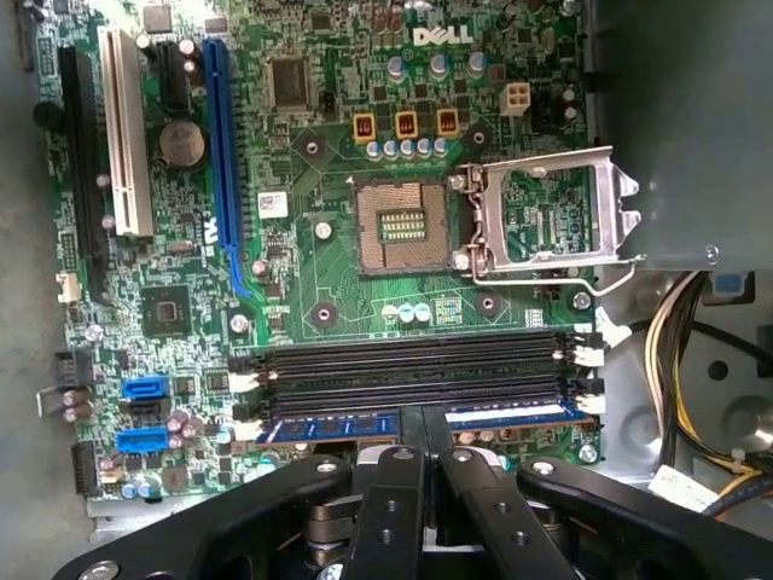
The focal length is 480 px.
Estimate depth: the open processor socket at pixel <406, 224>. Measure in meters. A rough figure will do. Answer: The depth is 0.21 meters.
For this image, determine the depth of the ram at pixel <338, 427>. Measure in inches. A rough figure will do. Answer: Depth: 8 inches.
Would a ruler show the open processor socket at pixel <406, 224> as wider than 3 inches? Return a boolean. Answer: False
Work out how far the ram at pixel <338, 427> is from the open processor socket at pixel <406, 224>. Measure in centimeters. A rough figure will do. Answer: That's roughly 9 centimeters.
